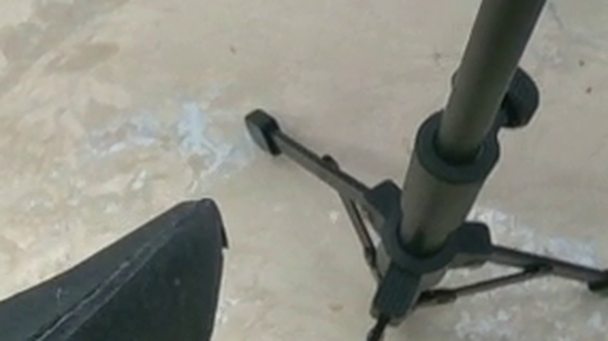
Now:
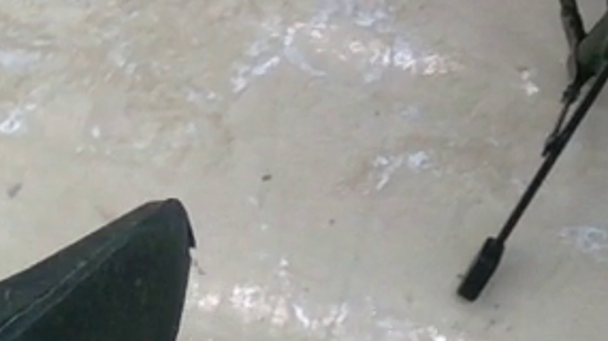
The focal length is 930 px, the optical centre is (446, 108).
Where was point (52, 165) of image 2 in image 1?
out of view
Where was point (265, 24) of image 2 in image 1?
hidden
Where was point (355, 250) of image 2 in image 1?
out of view
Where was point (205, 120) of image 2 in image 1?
out of view
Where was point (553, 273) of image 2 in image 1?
out of view
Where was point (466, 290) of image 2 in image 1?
out of view
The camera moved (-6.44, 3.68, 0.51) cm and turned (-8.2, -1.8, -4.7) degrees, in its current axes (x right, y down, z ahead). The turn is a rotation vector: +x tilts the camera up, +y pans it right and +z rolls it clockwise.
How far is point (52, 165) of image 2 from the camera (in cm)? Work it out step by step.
In image 1: out of view, so can't triangulate
Estimated depth: about 32.4 cm
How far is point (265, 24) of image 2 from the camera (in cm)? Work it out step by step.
In image 1: hidden, so can't triangulate
Estimated depth: about 34.9 cm
